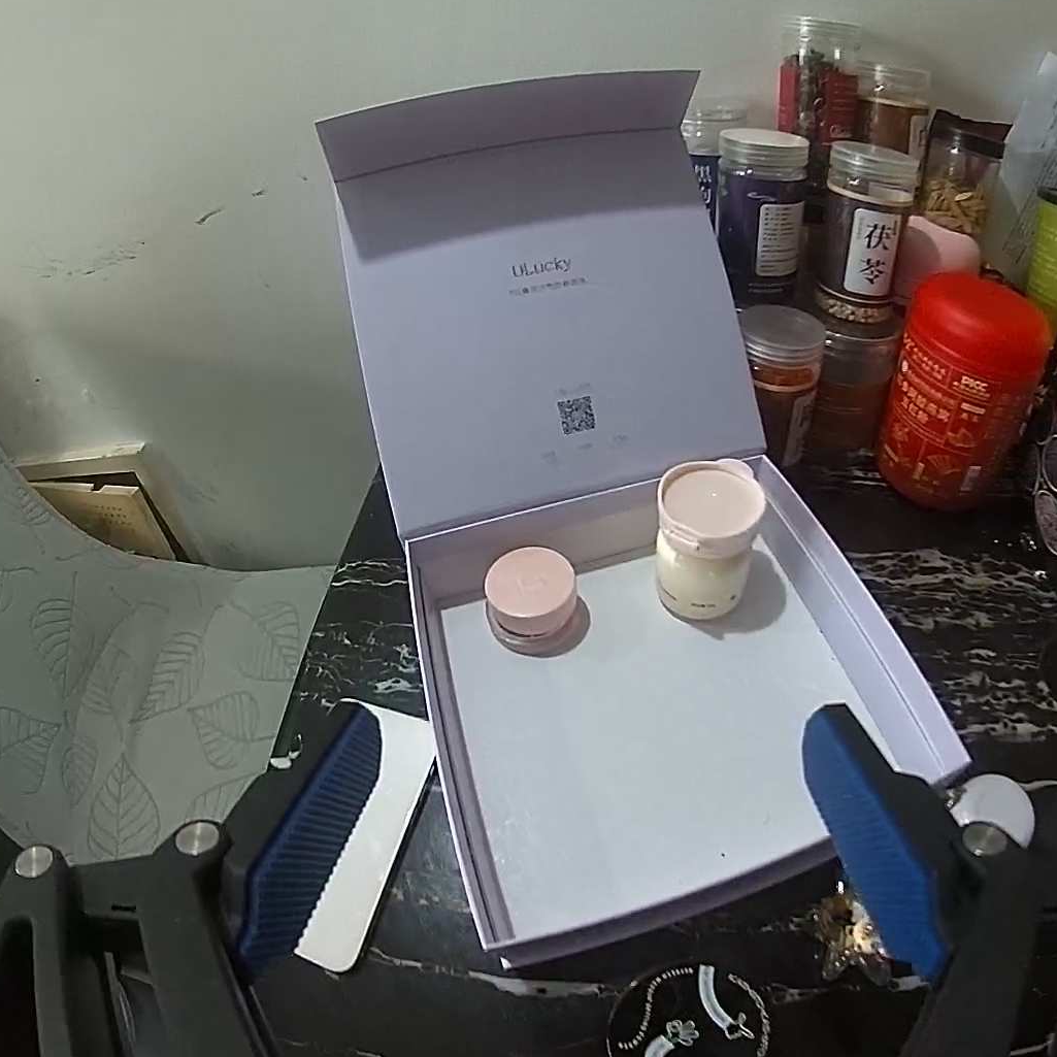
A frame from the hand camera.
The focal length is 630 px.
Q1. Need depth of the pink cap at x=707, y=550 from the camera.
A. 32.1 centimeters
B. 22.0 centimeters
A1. A. 32.1 centimeters

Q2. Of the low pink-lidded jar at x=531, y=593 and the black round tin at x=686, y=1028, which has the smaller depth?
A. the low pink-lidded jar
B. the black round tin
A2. B. the black round tin

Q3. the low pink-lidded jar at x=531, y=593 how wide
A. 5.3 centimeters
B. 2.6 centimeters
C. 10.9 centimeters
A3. A. 5.3 centimeters

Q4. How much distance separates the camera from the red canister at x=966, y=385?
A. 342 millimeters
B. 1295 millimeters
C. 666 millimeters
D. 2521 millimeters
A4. A. 342 millimeters

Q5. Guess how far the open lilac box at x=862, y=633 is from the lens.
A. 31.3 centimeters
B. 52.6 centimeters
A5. A. 31.3 centimeters

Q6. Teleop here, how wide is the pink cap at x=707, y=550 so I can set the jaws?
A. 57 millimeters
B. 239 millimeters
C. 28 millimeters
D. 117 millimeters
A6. A. 57 millimeters

